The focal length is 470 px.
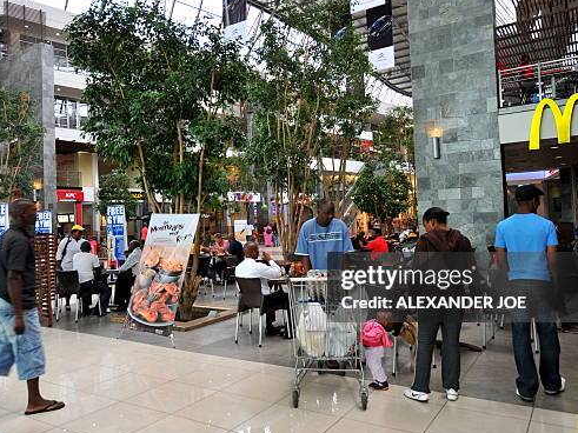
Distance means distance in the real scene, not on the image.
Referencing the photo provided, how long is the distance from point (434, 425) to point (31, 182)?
1828cm

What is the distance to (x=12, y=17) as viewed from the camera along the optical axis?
71.6 ft

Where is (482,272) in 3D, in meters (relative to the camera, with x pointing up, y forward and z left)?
(-0.52, 4.49, -1.80)

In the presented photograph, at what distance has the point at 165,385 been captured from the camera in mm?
4145

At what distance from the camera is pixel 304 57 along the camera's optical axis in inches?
418

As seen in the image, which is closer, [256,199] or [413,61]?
[413,61]

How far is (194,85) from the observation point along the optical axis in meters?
6.60

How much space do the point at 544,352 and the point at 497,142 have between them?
529 cm

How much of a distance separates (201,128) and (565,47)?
17.2 meters

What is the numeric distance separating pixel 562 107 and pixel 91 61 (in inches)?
292

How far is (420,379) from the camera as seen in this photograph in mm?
3635

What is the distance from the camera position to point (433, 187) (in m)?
8.63

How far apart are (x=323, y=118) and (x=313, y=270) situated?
7.85m

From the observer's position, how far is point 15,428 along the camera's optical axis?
10.6 feet

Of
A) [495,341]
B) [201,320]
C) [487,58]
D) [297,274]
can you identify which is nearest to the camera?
[297,274]

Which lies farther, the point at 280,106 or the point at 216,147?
the point at 280,106

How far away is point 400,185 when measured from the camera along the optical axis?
1854 cm

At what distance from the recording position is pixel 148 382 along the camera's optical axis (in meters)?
4.22

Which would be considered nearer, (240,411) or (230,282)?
(240,411)

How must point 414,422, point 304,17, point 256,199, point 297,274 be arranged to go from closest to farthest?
point 414,422 → point 297,274 → point 304,17 → point 256,199

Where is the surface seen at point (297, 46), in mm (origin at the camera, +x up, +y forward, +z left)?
(3909, 10674, -181)

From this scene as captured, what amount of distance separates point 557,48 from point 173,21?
55.1 ft

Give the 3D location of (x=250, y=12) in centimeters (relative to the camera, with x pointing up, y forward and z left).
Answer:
(1268, 2864, 243)
